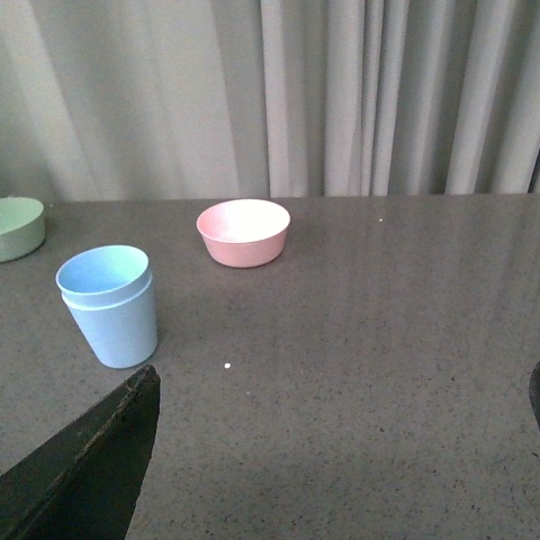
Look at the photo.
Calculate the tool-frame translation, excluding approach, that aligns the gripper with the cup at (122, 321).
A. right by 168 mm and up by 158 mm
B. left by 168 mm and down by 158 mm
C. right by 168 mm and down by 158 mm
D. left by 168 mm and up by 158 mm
B.
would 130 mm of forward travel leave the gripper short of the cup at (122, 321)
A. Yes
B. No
A.
